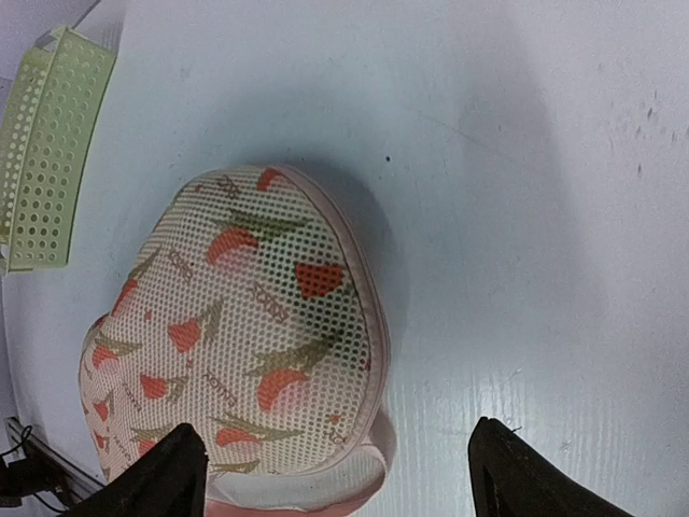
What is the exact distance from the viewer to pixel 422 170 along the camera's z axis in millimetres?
193

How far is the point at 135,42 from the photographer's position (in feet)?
1.084

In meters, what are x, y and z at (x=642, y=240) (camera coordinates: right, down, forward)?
(0.153, -0.010, 0.142)

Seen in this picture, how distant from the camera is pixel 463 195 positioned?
7.23 inches

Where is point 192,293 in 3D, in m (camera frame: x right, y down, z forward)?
(-0.074, 0.017, 0.179)

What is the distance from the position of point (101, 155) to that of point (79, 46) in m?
0.133

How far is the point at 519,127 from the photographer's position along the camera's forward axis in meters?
0.170

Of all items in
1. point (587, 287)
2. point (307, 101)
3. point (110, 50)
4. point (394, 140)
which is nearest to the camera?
point (587, 287)

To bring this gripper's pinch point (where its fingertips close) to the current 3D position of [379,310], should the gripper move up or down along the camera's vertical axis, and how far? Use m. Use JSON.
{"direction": "up", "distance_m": 0.029}

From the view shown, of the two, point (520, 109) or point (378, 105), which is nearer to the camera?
point (520, 109)

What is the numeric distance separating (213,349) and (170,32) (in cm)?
32.0

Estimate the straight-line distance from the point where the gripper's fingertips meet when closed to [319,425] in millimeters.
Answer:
68

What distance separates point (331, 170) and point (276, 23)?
137 millimetres

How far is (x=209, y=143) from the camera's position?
10.37 inches

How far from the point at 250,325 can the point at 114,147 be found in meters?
0.293

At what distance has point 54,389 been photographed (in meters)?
0.404

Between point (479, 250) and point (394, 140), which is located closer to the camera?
point (479, 250)

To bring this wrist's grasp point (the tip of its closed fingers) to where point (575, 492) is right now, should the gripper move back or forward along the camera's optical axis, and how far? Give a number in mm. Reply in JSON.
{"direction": "back", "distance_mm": 40}

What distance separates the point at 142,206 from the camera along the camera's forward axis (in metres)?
0.298

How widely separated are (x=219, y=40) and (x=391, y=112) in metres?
0.179

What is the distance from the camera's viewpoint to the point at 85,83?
0.319 meters

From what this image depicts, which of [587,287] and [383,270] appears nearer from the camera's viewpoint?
[587,287]

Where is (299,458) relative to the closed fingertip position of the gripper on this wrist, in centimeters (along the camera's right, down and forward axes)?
(-1.9, 4.7, 7.1)

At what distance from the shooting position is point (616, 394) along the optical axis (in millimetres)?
144

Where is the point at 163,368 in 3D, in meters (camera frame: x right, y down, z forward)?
(-0.097, 0.061, 0.186)

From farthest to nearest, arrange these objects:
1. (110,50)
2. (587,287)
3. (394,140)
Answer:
(110,50), (394,140), (587,287)

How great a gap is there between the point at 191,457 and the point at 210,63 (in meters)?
0.293
